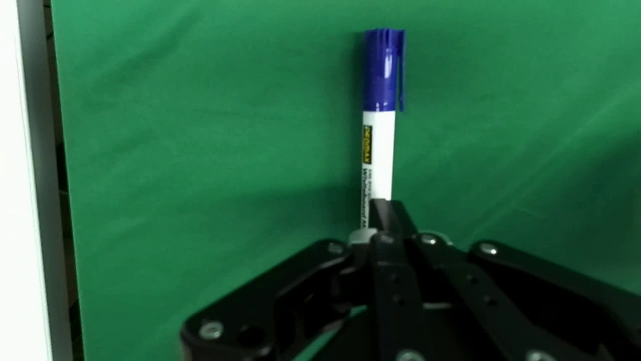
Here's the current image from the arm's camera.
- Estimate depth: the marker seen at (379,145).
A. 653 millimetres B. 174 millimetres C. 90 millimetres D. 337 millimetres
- B
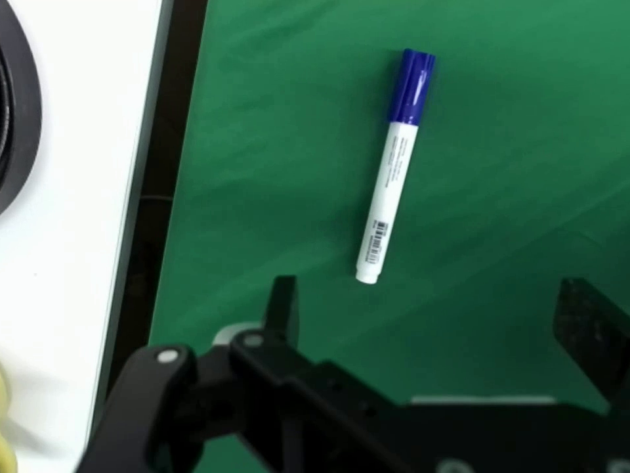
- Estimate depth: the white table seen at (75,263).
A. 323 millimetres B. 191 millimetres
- A
